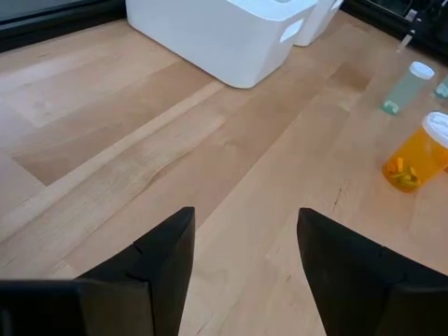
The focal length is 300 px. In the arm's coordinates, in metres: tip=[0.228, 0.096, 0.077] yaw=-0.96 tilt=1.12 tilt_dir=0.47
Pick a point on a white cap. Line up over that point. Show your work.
White cap: at (445, 129)
Spot straight below the gripper: (194, 305)
Offset right in the picture ≈ 0.187 m
Offset up in the picture ≈ 0.135 m
Picture right, in the arm's axes = (cos(yaw), sin(yaw)) = (cos(-0.96), sin(-0.96)) = (0.574, -0.819)
Picture up, in the arm's axes = (-sin(yaw), cos(yaw)) = (0.819, 0.574)
Move = offset right × picture right + offset up × picture up = 0.187 × (0.574, -0.819) + 0.135 × (0.819, 0.574) = (0.218, -0.076) m
Target = tip + move = (0.228, 0.096) + (0.218, -0.076) = (0.446, 0.020) m
Distance to move = √(0.218² + (-0.076)²) = 0.231 m
Already lined up (within 0.02 m)? 0.231 ≥ 0.02, so no
